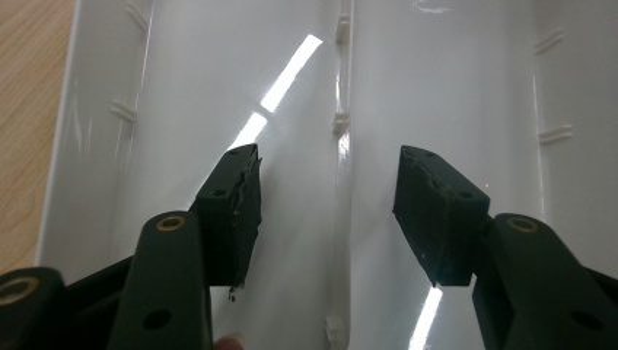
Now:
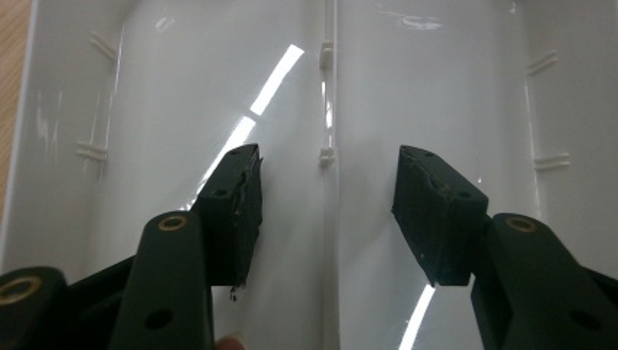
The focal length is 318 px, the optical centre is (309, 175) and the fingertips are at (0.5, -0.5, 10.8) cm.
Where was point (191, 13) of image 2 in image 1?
out of view
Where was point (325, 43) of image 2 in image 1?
[342, 16]
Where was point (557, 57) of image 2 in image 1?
[563, 35]
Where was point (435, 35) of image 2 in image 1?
[446, 19]
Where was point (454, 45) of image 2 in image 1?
[464, 28]
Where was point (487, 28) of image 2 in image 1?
[497, 11]
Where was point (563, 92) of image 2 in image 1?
[569, 69]
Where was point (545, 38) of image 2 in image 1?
[553, 16]
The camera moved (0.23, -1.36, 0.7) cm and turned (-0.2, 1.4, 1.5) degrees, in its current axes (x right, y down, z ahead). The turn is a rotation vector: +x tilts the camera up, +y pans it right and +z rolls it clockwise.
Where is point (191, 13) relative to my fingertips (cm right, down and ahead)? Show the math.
Match in image 1: out of view, so can't triangulate
Estimated depth ≈ 12.3 cm
Right of the camera = (x − centre x) × depth / focal length = (191 − 309) × 12.3 / 318 = -4.6 cm
Down from the camera = (y − centre y) × depth / focal length = (13 − 175) × 12.3 / 318 = -6.3 cm
Offset = (right, down, depth) − fingertips = (-4.6, -6.3, 12.3) − (0.5, -0.5, 10.8) = (-5.1, -5.8, 1.5) cm
Between the fingers? no
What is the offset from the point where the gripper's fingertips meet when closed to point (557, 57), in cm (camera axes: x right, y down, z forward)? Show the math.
Match in image 1: (563, 35)
Lens distortion: small
Corrected for the turn = (563, 35) rotated by (0.2, -1.4, -1.5) degrees = (547, 30)
Disparity in y = 30 − 57 = -27 px
Pixels from centre = 30 − 175 = -145 px
Depth = (focal length × move down − pixels from centre × move ahead) / disparity = (318 × (-1.36) − (-145) × 0.7) / (-27) = (-432.48 − (-101.5)) / (-27) = -330.98 / (-27) = 12.3 cm
Right of the camera ≈ 9.8 cm
Down from the camera ≈ -4.6 cm
Offset = (right, down, depth) − fingertips = (9.8, -4.6, 12.3) − (0.5, -0.5, 10.8) = (9.3, -4.1, 1.5) cm
Between the fingers? no
